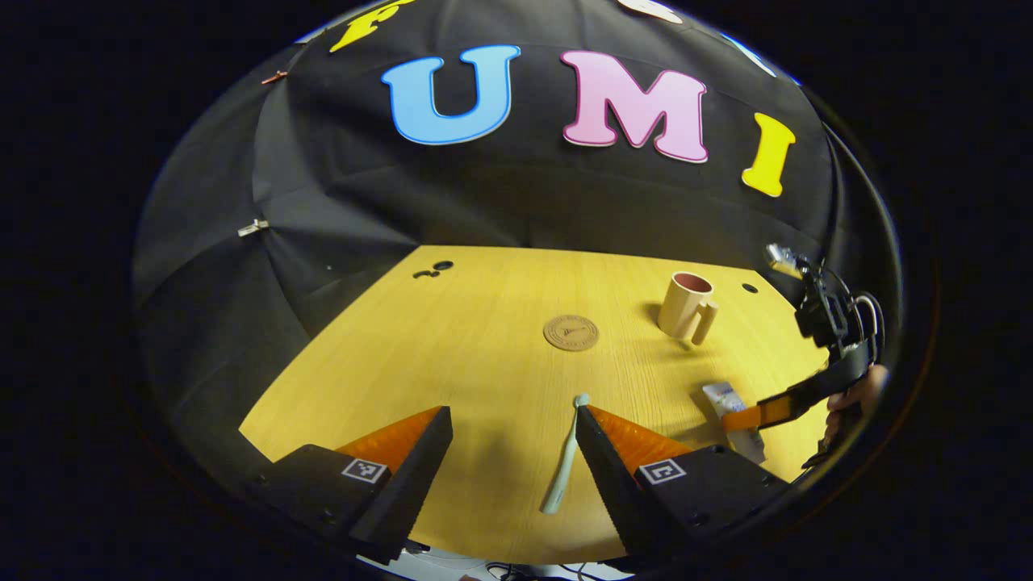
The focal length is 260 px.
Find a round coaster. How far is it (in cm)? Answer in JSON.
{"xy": [570, 332], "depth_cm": 39.5}
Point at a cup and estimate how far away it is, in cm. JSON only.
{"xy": [686, 307], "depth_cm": 33.8}
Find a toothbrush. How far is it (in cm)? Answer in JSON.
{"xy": [565, 456], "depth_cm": 21.3}
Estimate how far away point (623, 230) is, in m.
0.614
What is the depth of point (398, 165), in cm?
52.6
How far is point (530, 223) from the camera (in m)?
0.632
